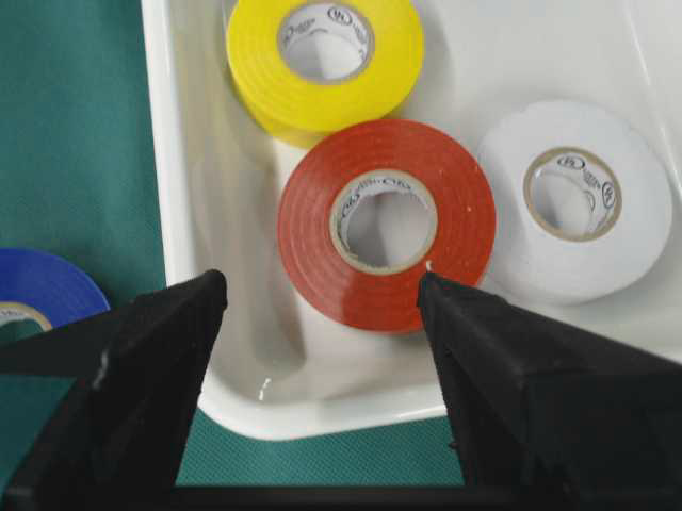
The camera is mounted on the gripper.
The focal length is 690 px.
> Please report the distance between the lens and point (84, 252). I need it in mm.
Looks like 252 mm.
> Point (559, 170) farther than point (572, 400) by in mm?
It's 189 mm farther away.
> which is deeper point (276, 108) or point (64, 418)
Point (276, 108) is deeper.
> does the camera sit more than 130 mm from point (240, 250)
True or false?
true
